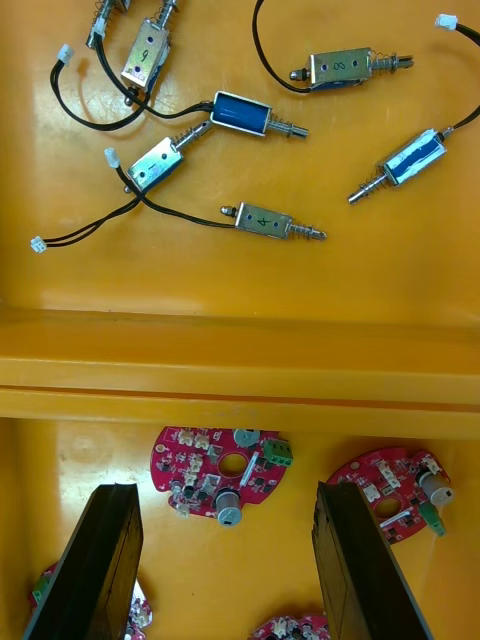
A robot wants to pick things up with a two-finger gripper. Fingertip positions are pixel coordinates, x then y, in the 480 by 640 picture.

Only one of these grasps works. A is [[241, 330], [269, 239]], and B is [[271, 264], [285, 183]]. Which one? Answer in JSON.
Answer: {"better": "B", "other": "finger_hits_object"}

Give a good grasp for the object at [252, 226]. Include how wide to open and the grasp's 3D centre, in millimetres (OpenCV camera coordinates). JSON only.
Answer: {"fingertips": [[271, 256], [289, 194]], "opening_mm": 36, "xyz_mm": [29, -48, 225]}

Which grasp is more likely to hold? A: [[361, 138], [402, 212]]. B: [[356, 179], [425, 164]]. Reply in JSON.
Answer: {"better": "A", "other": "too_narrow"}

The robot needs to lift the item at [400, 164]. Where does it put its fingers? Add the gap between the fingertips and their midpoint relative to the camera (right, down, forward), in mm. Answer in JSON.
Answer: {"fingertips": [[372, 142], [408, 200]], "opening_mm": 38, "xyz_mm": [89, -77, 217]}

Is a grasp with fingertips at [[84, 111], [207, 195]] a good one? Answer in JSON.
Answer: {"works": true}

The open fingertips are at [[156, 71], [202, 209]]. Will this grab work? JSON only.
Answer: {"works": false, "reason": "blocked"}

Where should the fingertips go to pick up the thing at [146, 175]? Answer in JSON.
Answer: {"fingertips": [[153, 119], [184, 202]]}

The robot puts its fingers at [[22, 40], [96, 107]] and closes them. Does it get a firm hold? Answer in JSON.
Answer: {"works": true}

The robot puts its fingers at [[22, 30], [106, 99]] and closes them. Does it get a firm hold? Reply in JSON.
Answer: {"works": true}

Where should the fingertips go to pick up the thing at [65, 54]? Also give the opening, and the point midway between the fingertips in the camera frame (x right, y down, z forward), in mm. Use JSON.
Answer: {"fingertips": [[34, 36], [95, 95]], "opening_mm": 41, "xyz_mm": [-87, -129, 206]}

